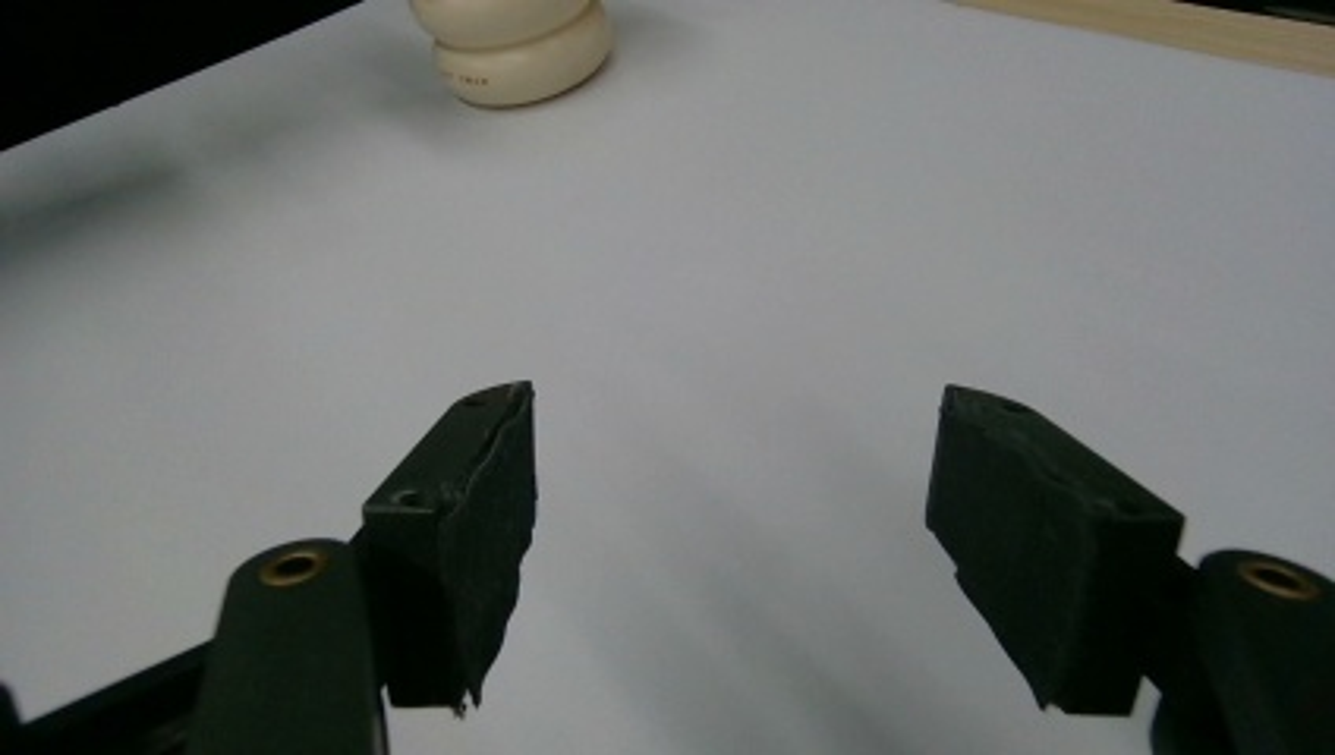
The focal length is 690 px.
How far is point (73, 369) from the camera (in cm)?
29.6
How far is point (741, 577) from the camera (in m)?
0.184
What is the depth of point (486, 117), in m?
0.377
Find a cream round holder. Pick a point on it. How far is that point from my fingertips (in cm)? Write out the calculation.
Where the fingertips would meet: pixel (720, 417), depth ≈ 11.2 cm
Cream round holder: pixel (521, 48), depth ≈ 35.2 cm
Ahead = object depth − fingertip depth = 35.2 − 11.2 = 24.0 cm
Right of the fingertips ≈ -8.4 cm
Down from the fingertips ≈ -17.6 cm
Straight-line distance = √(ahead² + right² + down²) = √(24.0² + (-8.4)² + (-17.6)²) = 30.9 cm
